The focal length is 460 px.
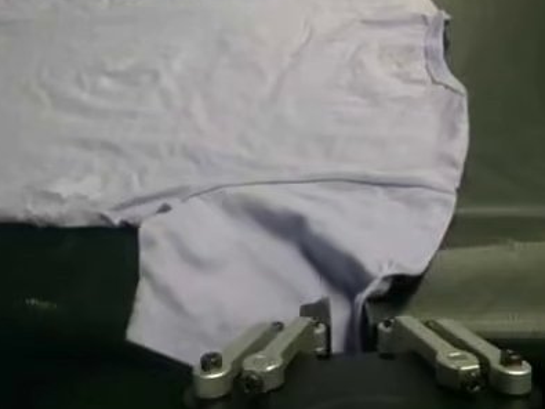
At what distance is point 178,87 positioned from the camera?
1.364ft

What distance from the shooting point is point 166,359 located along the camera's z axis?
0.802 feet

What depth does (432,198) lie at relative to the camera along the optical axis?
286mm

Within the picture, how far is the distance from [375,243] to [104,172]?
0.203 m

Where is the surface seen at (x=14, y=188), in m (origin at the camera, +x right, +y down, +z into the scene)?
(-0.178, -0.011, 0.337)

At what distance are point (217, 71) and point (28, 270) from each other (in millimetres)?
235

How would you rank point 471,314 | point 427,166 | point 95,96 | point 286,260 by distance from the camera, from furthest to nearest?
point 95,96
point 427,166
point 286,260
point 471,314

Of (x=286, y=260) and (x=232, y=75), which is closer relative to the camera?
(x=286, y=260)

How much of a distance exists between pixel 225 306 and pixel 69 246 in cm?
10.9

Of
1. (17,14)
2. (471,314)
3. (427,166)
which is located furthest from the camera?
(17,14)

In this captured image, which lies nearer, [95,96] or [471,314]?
[471,314]

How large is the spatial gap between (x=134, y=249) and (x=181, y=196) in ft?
0.153

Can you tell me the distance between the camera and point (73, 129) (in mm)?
385

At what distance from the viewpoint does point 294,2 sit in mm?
514

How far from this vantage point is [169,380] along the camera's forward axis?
24.4 centimetres

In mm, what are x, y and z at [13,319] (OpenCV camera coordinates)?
(-141, 63, 265)

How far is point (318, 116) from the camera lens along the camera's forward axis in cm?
36.4

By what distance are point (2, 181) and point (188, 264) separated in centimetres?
16.9

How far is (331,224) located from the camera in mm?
269

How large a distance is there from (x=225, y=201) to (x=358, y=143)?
109 mm

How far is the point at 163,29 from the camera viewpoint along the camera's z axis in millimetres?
496

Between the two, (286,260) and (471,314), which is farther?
(286,260)

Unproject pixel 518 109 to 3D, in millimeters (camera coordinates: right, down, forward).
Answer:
(198, -76, 345)
